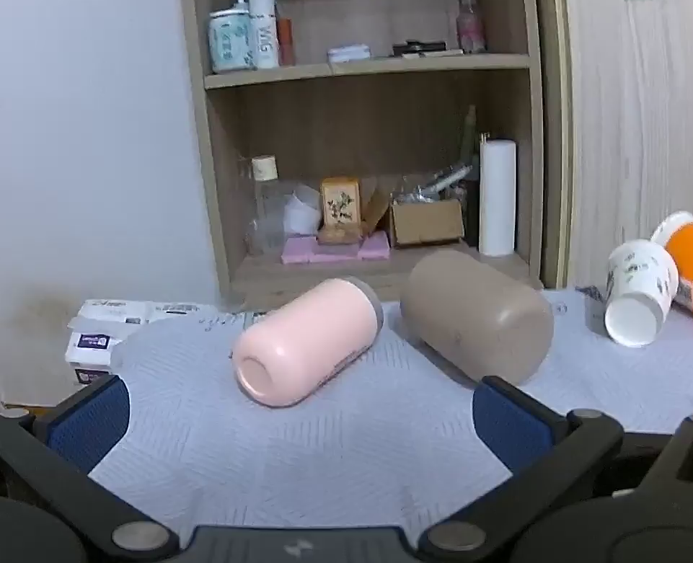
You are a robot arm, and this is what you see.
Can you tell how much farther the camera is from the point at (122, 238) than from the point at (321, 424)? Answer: 81.4cm
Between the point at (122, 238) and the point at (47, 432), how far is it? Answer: 116.0cm
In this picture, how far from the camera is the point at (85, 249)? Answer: 116.7cm
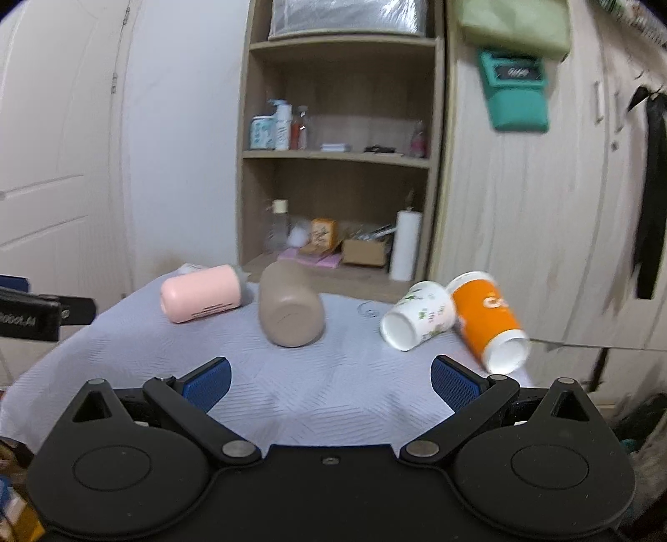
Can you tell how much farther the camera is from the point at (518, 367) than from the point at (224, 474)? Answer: 27.2cm
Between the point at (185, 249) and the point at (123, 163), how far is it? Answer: 55.7cm
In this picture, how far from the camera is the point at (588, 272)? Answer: 54.4cm
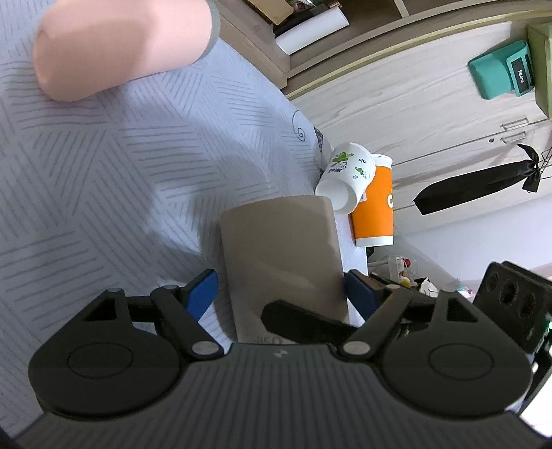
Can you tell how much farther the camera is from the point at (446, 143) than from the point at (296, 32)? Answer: 11.9cm
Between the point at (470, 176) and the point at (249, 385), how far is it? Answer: 86.4cm
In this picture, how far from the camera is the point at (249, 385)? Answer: 4.7cm
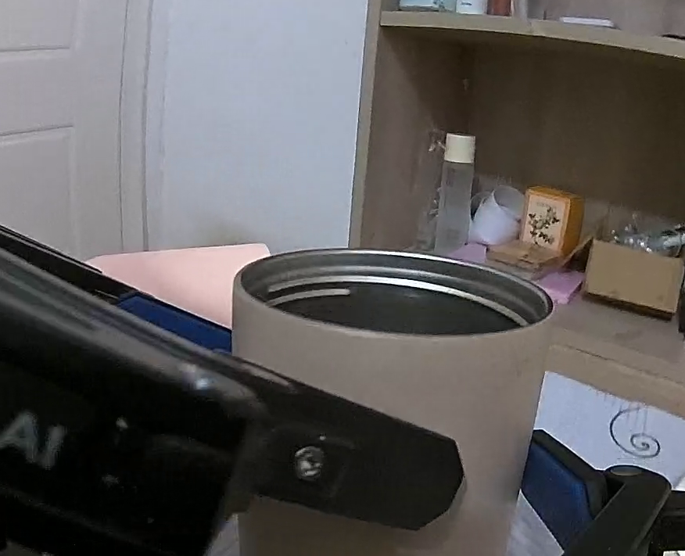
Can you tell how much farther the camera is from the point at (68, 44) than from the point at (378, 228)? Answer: 41.2cm
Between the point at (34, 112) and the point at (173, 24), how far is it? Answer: 41.0cm
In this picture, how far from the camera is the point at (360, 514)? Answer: 7.9cm
